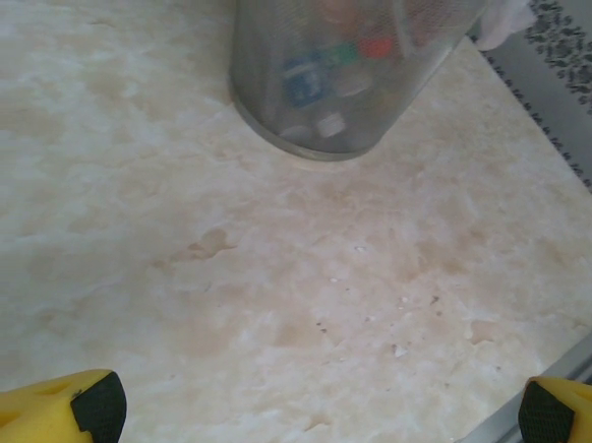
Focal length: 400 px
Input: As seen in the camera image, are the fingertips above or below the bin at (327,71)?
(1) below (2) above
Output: (1) below
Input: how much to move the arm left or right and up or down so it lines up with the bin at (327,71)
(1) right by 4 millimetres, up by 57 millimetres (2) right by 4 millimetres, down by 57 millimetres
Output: (1) right by 4 millimetres, up by 57 millimetres
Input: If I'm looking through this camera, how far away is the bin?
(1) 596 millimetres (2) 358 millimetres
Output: (2) 358 millimetres
